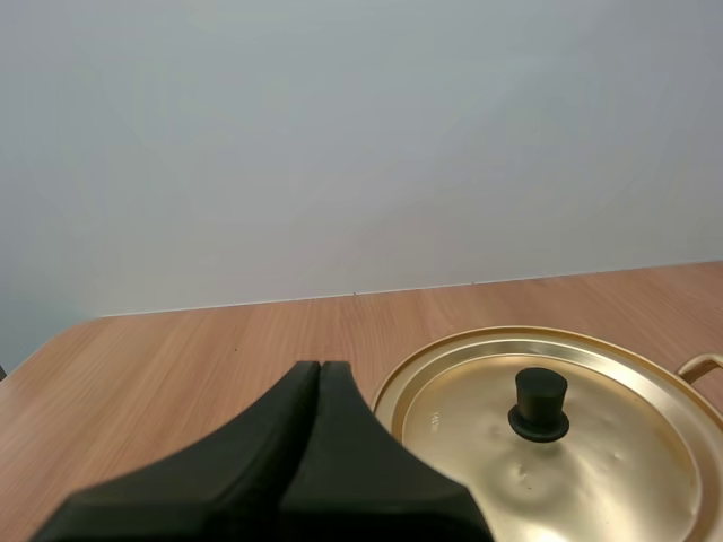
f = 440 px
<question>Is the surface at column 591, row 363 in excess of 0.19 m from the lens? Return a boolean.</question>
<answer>true</answer>
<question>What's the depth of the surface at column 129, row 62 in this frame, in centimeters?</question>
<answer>39 cm</answer>
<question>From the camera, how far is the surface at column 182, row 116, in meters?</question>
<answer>0.41 m</answer>
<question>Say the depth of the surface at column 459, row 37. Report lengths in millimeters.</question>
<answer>392 mm</answer>
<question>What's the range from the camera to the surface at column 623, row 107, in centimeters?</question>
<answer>43 cm</answer>
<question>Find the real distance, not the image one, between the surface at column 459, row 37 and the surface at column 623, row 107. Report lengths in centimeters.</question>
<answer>18 cm</answer>
